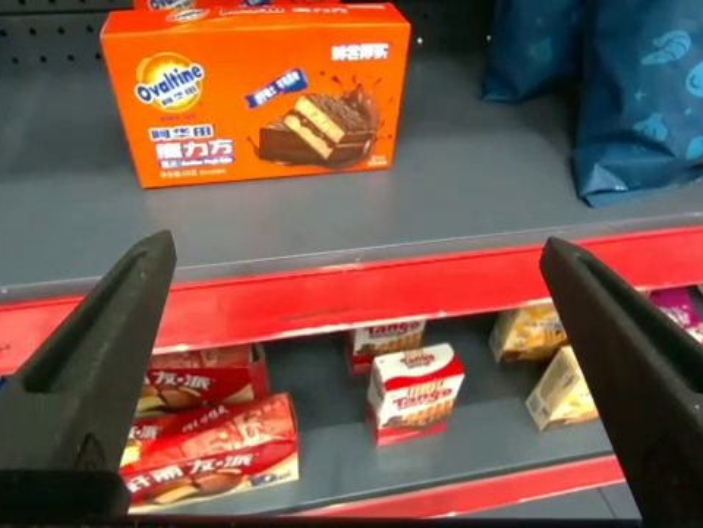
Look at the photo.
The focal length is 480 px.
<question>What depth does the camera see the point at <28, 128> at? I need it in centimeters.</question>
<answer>The point at <28, 128> appears at a camera distance of 38.0 cm.</answer>
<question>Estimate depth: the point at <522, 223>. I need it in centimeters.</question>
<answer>The point at <522, 223> sits 31.8 cm from the camera.</answer>
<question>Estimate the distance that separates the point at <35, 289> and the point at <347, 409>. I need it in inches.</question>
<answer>The point at <35, 289> and the point at <347, 409> sit about 19.0 in from each other.</answer>
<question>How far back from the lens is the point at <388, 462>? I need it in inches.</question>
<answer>In camera coordinates, the point at <388, 462> has a depth of 24.7 in.</answer>
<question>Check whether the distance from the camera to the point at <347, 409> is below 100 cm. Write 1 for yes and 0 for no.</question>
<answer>1</answer>
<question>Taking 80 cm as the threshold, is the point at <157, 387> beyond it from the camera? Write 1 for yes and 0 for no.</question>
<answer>0</answer>
